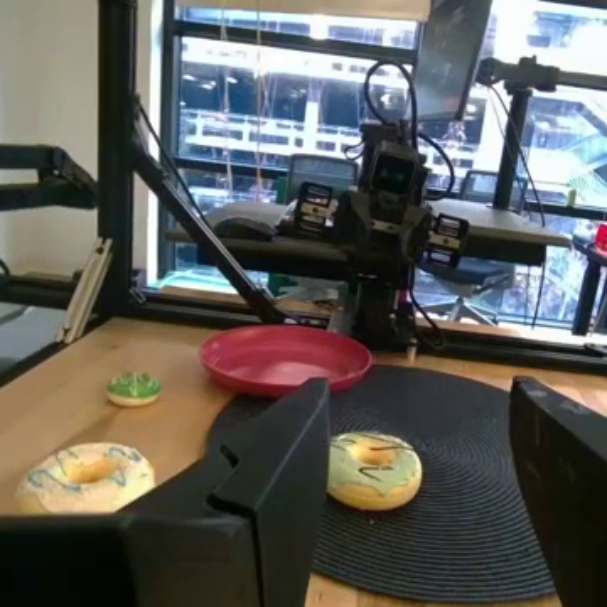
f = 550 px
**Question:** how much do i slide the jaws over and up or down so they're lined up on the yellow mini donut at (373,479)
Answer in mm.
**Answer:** left 11mm, then down 213mm

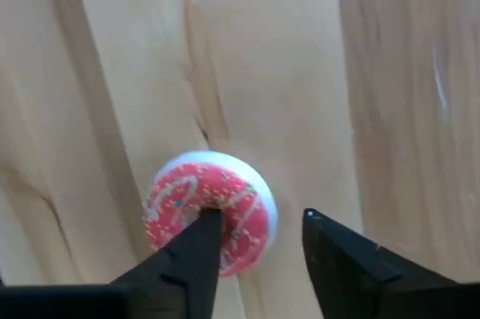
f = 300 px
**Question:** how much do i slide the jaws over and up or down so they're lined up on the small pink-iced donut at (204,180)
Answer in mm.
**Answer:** left 21mm, then up 15mm

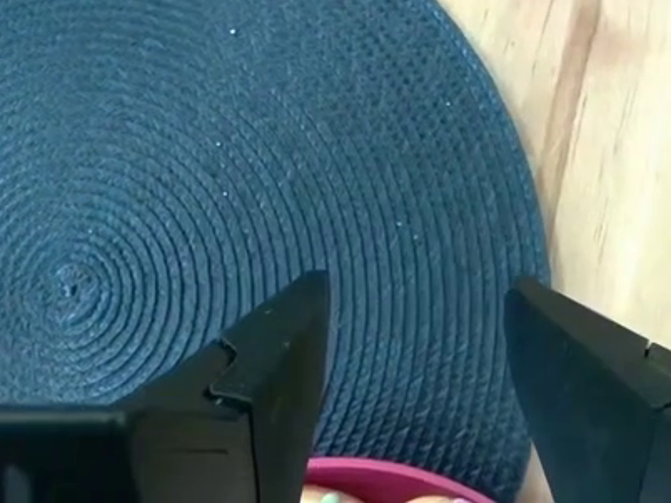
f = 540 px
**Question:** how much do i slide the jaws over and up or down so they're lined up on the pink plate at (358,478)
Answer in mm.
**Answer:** left 16mm, then down 97mm

